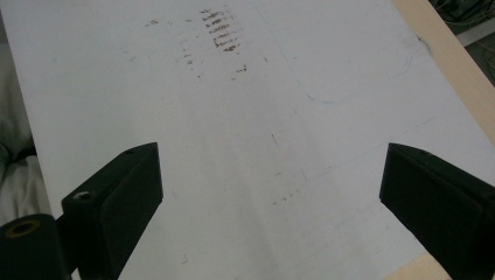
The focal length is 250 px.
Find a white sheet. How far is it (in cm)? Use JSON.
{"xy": [245, 117], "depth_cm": 29.8}
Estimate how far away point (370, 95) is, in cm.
32.7
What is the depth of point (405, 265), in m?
0.27
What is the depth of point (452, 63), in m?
0.38
